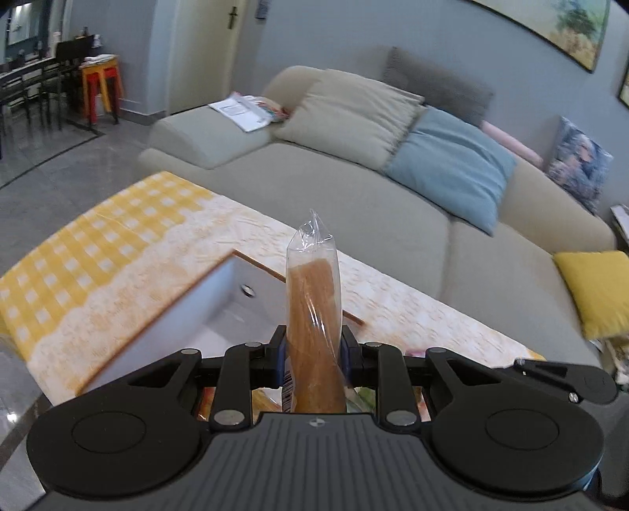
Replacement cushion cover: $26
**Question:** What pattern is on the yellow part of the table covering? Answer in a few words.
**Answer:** Yellow and white checks

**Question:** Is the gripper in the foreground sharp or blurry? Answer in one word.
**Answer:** Sharp

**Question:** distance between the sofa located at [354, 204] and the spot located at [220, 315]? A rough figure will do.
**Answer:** 19 inches

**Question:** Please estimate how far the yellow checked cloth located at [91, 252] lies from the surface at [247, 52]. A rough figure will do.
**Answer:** 103 inches

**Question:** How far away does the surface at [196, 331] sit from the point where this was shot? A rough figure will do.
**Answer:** 16 inches

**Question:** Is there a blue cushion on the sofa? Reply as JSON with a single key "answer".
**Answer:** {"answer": "yes"}

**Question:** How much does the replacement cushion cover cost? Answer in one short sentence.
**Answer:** The replacement cushion cover costs $26.

